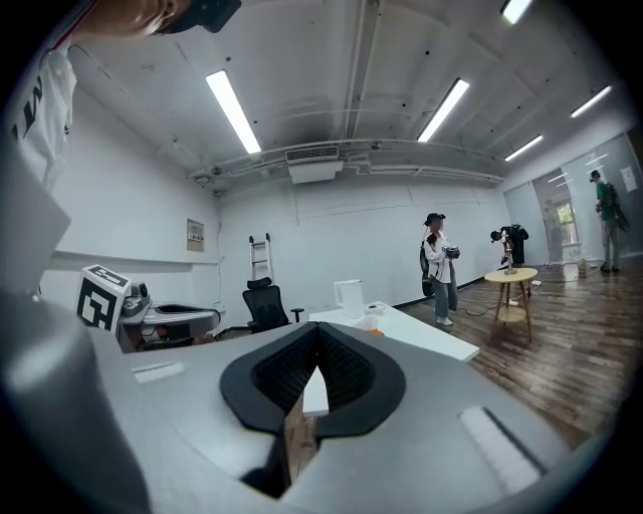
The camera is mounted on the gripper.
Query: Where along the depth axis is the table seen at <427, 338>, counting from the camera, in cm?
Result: roughly 49.7 centimeters
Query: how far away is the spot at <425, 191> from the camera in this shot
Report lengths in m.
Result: roughly 2.801 meters
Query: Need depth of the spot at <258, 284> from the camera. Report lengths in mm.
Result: roughly 1882 millimeters
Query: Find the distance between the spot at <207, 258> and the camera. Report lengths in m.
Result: roughly 2.369 meters
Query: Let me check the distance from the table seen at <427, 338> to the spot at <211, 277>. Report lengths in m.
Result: roughly 3.109 meters
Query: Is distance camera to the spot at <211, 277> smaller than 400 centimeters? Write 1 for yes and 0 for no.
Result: 1
